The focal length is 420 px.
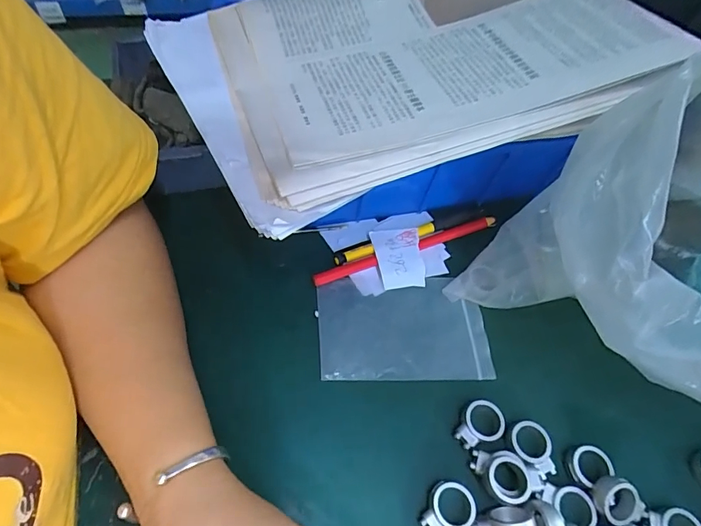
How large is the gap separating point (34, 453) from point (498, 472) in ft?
0.834

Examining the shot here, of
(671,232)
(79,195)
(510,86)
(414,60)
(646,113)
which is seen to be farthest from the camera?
(671,232)

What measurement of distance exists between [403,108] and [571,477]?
255mm

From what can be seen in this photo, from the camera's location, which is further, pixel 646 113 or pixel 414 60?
pixel 414 60

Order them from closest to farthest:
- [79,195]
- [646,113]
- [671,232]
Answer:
1. [79,195]
2. [646,113]
3. [671,232]

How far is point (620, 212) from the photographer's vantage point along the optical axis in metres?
0.219

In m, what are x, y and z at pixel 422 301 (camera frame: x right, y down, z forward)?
(0.054, 0.030, 0.332)

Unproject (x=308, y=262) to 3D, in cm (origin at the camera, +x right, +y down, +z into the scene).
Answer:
(-3.5, -0.1, 33.7)

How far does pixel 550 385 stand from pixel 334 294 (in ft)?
0.543

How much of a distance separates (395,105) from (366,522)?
256mm

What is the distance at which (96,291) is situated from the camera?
0.230 meters

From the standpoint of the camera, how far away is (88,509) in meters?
0.235

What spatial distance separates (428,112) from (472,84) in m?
0.035

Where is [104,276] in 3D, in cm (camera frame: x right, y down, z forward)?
(-14.4, 0.8, 23.5)

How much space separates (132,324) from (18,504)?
0.313 feet

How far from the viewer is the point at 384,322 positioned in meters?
0.316

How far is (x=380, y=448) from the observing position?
0.275m

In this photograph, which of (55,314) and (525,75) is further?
(525,75)

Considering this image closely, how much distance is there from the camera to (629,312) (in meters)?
0.209

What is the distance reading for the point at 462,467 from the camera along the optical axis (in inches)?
10.91

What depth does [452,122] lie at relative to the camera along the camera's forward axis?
0.860 feet

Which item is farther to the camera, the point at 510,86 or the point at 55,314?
the point at 510,86

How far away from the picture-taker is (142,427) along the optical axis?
204 millimetres
